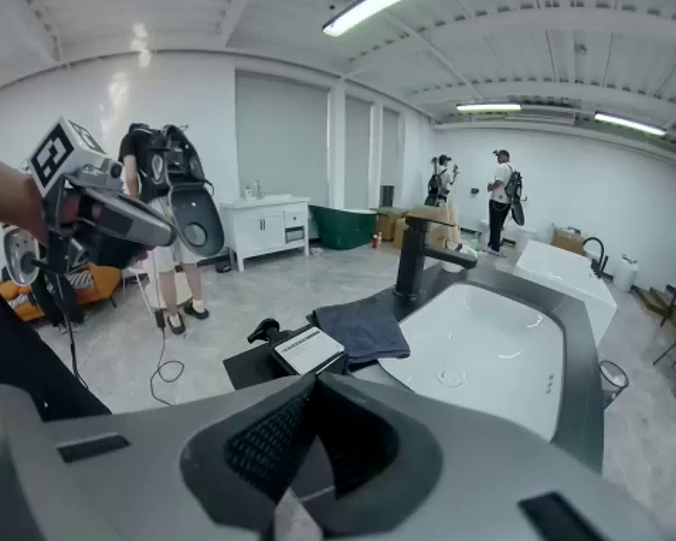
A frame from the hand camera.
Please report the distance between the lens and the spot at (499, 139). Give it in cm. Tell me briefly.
The camera sees the spot at (499, 139) at a depth of 352.9 cm.
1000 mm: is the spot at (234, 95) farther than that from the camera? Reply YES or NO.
YES
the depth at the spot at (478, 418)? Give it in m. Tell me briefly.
The spot at (478, 418) lies at roughly 0.058 m from the camera.
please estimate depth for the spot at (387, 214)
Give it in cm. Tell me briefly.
The spot at (387, 214) is at a depth of 339.3 cm.
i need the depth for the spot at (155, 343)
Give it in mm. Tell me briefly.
Measured from the camera, the spot at (155, 343) is 1139 mm away.
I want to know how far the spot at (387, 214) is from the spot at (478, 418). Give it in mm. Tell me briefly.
Measured in 3D, the distance from the spot at (387, 214) to the spot at (478, 418) is 3553 mm.
